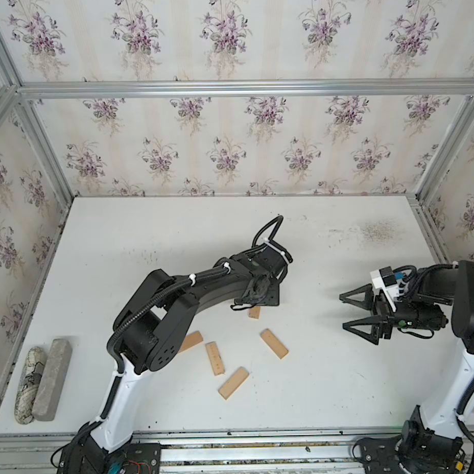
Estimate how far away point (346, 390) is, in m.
0.851
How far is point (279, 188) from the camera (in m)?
1.253
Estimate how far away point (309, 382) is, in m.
0.861
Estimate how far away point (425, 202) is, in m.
1.277
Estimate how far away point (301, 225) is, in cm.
117.2
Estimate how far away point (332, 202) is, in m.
1.257
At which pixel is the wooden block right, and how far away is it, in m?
(273, 341), 0.913 m
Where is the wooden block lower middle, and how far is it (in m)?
(216, 362), 0.873 m
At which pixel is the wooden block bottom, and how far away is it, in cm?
(228, 388), 83.7 cm
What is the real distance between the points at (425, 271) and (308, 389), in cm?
36.6
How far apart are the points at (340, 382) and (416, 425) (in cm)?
19.7
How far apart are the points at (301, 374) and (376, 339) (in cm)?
19.5
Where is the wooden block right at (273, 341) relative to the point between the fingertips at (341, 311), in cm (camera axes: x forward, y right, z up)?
6.8, -14.8, -8.8
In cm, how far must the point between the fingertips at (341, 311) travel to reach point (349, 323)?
5.4
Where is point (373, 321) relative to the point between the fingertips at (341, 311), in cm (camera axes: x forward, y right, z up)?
-7.5, 4.5, -0.5
